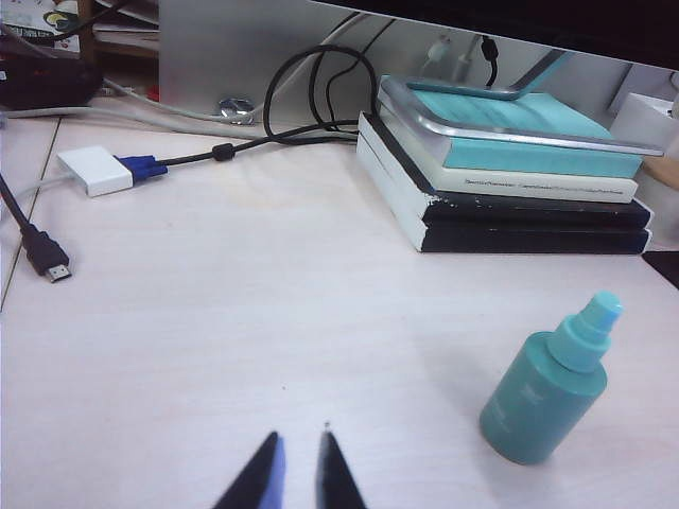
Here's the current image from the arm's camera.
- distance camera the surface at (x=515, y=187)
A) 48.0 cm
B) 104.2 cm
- A)
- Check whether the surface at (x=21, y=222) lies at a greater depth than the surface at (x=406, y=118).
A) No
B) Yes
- A)
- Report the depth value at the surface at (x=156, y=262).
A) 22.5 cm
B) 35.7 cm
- B)
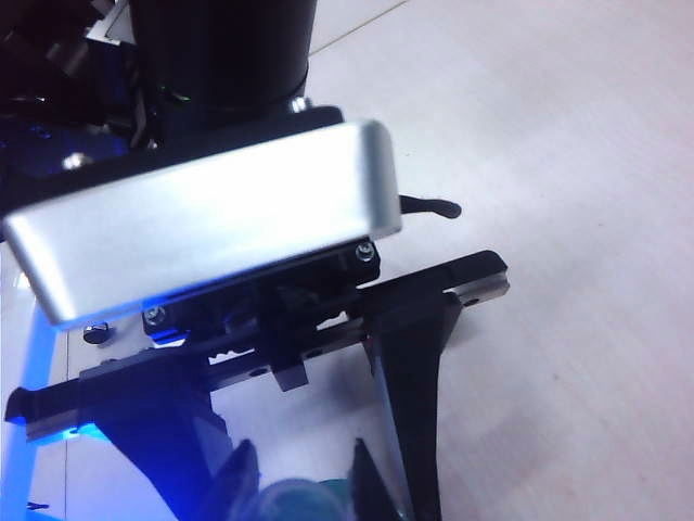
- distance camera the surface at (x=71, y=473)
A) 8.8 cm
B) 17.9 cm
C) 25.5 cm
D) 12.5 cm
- C)
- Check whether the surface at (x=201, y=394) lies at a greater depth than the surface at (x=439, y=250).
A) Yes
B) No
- B)
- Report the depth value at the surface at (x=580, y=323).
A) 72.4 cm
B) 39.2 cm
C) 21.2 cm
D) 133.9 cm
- C)
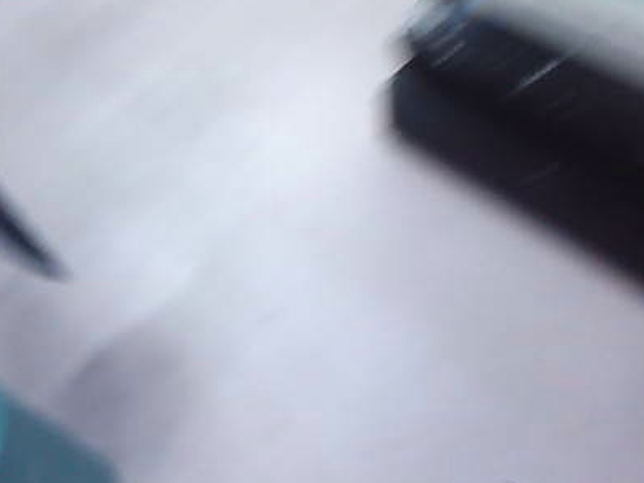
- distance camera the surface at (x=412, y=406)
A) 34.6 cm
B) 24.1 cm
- B)
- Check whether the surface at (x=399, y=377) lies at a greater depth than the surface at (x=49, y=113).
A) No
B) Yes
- A)
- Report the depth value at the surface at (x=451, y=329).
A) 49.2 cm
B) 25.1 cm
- B)
